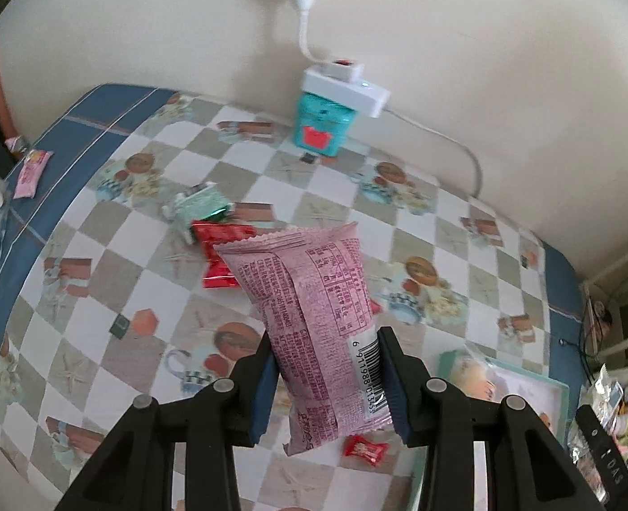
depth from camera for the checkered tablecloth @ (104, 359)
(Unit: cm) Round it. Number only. 21
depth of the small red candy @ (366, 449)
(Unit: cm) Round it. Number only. 22
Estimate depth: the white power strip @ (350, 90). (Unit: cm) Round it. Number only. 31
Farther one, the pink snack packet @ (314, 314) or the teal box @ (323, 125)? teal box
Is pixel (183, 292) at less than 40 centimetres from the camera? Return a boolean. True
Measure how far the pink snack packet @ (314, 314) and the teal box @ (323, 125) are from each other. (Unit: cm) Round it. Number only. 33
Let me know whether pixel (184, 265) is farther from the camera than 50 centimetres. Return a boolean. False
